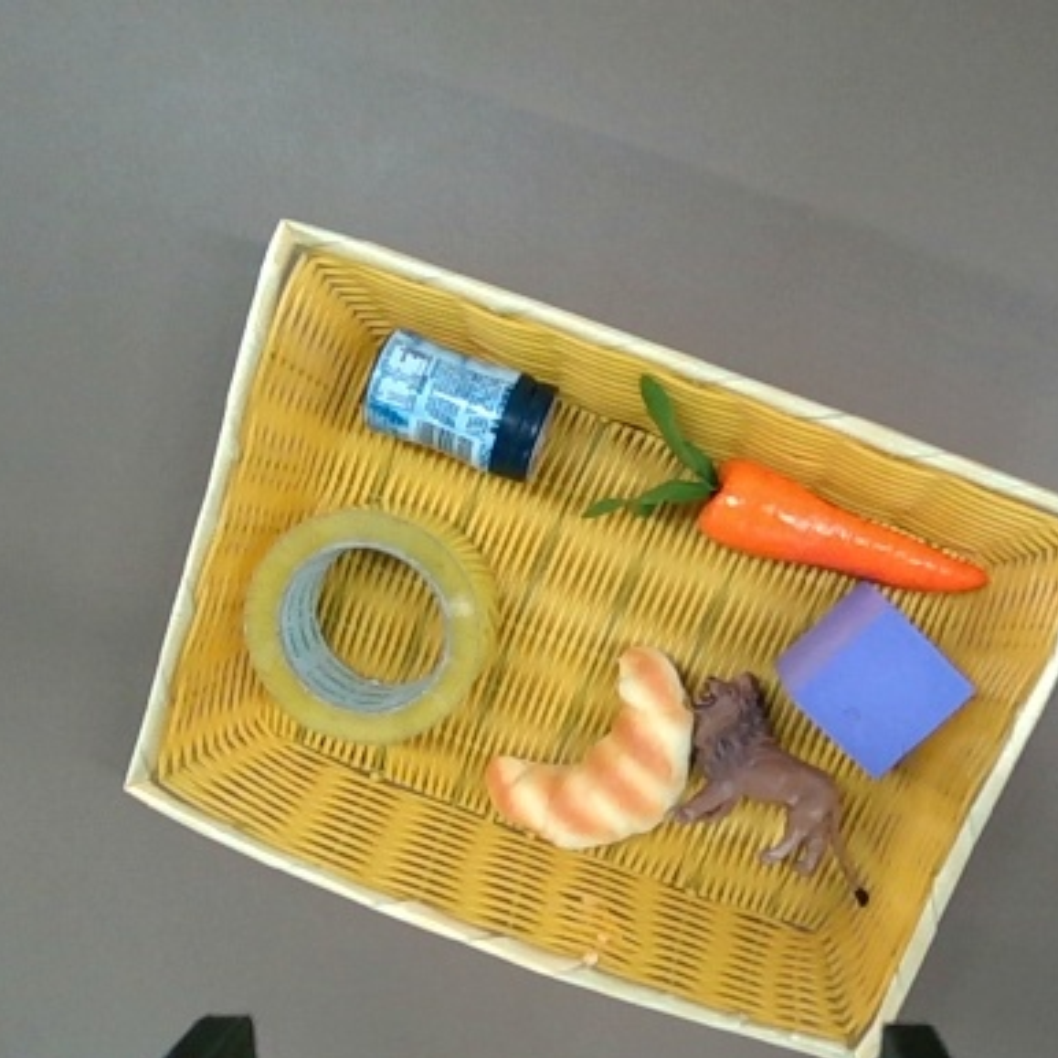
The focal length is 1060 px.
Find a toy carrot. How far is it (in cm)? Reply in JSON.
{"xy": [760, 513], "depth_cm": 48.9}
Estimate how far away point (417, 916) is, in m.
0.510
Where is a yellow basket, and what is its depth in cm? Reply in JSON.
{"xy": [670, 919], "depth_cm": 54.9}
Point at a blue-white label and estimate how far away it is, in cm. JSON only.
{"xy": [437, 398], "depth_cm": 46.9}
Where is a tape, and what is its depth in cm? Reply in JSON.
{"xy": [322, 692], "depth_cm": 50.6}
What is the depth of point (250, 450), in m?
0.479
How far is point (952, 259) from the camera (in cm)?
49.8
